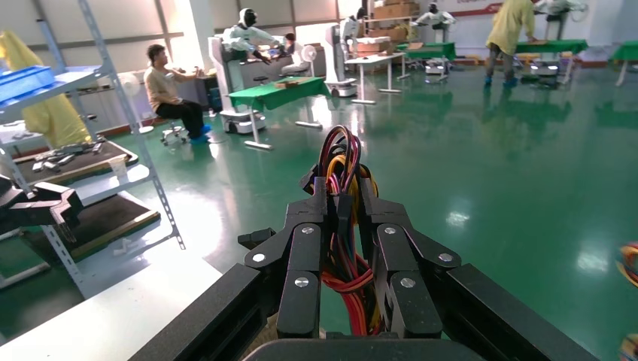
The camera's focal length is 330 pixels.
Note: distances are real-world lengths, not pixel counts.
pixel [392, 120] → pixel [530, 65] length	3.6 meters.
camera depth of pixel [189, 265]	1.1 meters.
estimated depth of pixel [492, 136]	3.7 meters.
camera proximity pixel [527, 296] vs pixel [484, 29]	Pixel [527, 296].
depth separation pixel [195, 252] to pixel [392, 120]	2.4 meters.
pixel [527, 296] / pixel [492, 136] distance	2.5 meters.
